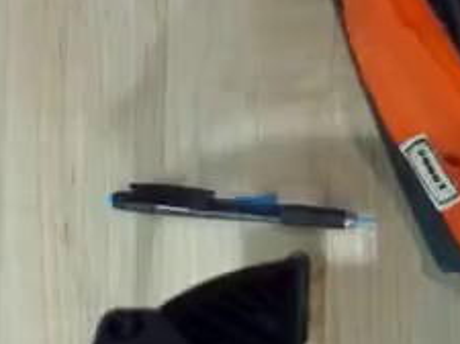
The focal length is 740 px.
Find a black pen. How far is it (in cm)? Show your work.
Location: (156, 199)
Edge pixels: (113, 195), (370, 217)
Size in pixels = √((370 - 113)² + (217 - 195)²) = 258 px
Real size ≈ 14.0 cm
Distance from the camera = focal length · real size / size in pixels = 740 · 14.0 / 258 = 40.2 cm
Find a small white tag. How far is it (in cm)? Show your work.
Location: (420, 152)
Edge pixels: (411, 140), (450, 205)
Size in pixels = √((450 - 411)² + (205 - 140)²) = 76 px
Real size ≈ 3.6 cm
Distance from the camera = focal length · real size / size in pixels = 740 · 3.6 / 76 = 35.1 cm
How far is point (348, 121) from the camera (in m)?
0.40
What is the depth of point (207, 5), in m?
0.41
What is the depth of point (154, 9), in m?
0.41
